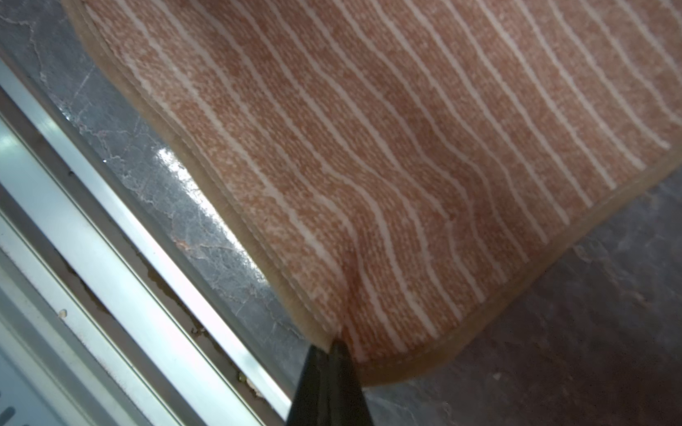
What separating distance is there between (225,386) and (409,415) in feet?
0.293

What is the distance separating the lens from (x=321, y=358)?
87mm

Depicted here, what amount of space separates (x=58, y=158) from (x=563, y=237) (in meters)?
0.240

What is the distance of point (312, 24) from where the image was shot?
0.395ft

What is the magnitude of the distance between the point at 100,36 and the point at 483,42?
171mm

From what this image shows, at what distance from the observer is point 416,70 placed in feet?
0.411

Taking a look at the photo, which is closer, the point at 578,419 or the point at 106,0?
the point at 106,0

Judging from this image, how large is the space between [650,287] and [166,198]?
0.234 metres

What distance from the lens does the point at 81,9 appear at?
113mm

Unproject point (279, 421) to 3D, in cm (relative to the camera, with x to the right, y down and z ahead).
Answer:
(-3.0, 9.3, 13.5)

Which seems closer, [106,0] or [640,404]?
[106,0]

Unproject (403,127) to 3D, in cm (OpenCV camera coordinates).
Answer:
(2.8, -3.6, 12.6)

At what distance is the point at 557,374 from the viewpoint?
5.58 inches

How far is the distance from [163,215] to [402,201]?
0.366 ft

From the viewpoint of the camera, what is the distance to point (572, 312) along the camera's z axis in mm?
140

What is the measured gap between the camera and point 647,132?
134mm

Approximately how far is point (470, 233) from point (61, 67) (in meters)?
0.203

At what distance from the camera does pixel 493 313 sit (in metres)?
0.132

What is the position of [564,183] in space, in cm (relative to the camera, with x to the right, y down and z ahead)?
(10.3, -1.3, 13.4)

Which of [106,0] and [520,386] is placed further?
[520,386]

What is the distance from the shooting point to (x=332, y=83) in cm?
12.3
